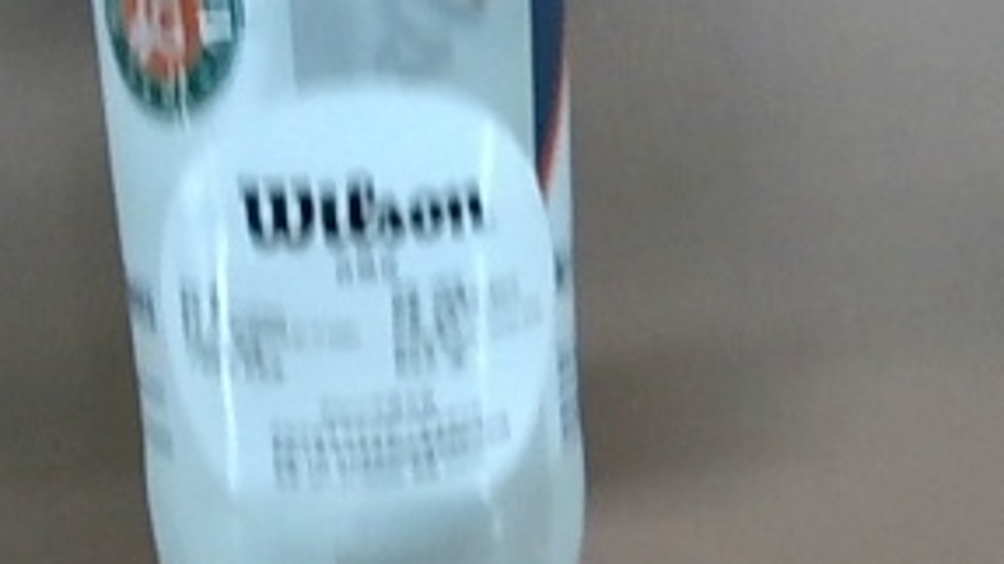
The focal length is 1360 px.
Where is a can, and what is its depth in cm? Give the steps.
Location: (344, 85)
Endpoints: (101, 60), (562, 44)
Apparent size = √((562 − 101)² + (60 − 44)²) = 461 px
Real size ≈ 6.8 cm
Depth = focal length × real size / apparent size = 1360 × 6.8 / 461 = 20.1 cm
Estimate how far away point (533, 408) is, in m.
0.21
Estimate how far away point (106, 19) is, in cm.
19.9
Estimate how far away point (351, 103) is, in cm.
18.7
